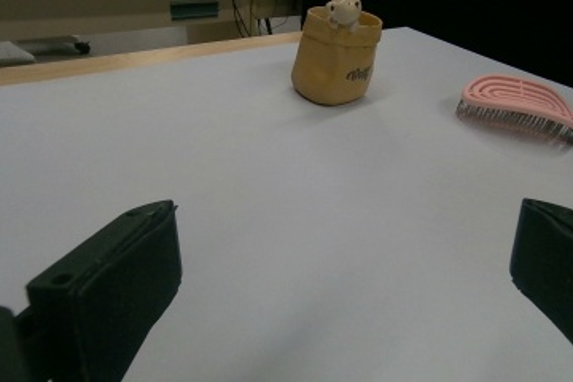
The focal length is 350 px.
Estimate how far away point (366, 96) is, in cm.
38.6
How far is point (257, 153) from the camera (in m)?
0.272
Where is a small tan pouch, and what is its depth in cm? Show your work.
Position in the image: (335, 51)
Endpoints: (325, 103), (342, 25)
Size in the image = sqrt((342 - 325)**2 + (103 - 25)**2) = 80 px
Physical size ~ 7.2 cm
Depth = focal length * physical size / size in the image = 350 * 7.2 / 80 = 31.5 cm
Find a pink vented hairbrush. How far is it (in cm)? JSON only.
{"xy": [508, 102], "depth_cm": 35.9}
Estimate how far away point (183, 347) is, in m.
0.150
